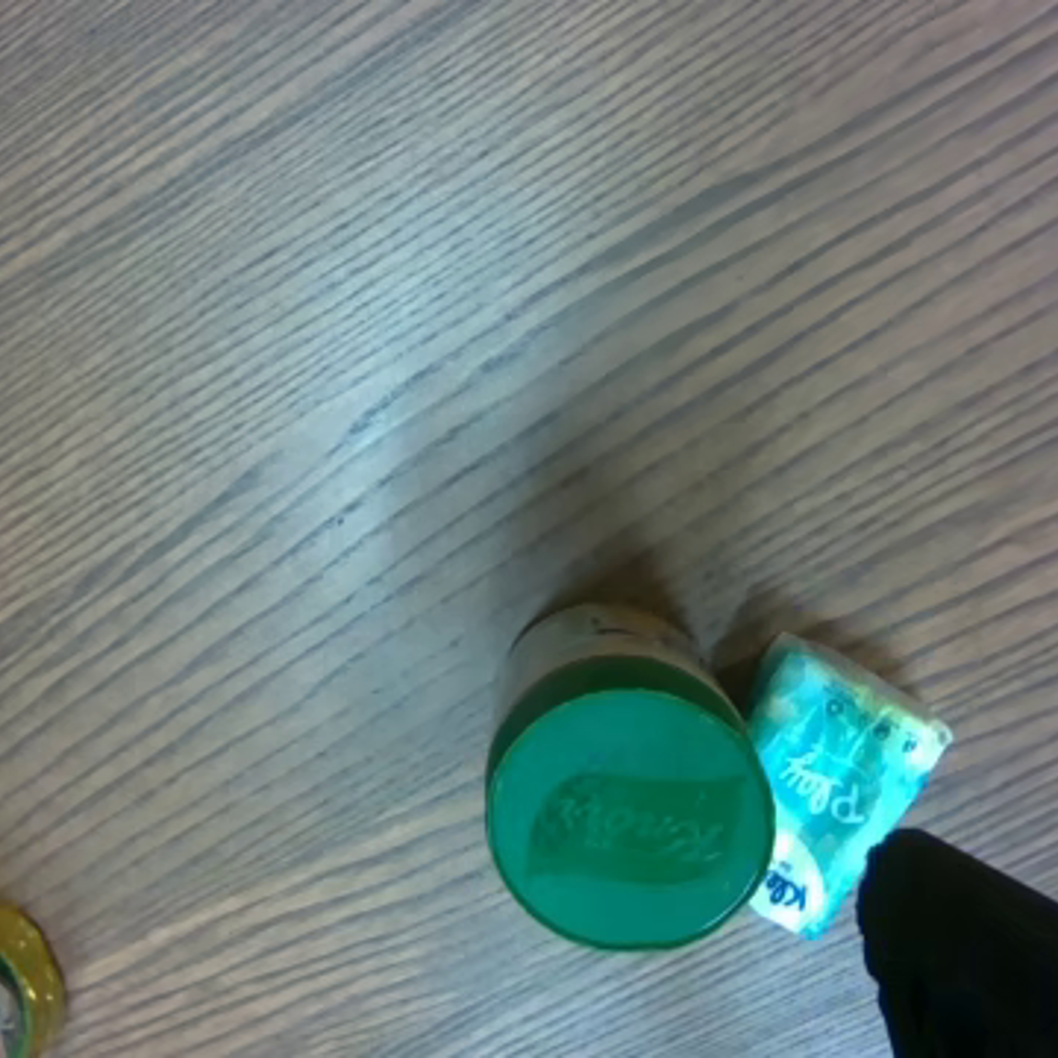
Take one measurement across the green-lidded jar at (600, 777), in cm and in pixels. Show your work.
Actual size ≈ 6.0 cm
Endpoints: (489, 777), (762, 777)
Apparent size = 762 - 489 = 273 px
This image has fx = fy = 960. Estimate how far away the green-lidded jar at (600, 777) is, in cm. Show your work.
Depth = focal length · actual size / apparent size = 960 · 6.0 / 273 = 21.1 cm
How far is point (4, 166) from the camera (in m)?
0.293
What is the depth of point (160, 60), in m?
0.282
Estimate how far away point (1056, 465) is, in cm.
27.0
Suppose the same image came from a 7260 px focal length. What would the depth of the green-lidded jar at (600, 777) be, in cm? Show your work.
Depth = focal length · actual size / apparent size = 7260 · 6.0 / 273 = 159.6 cm
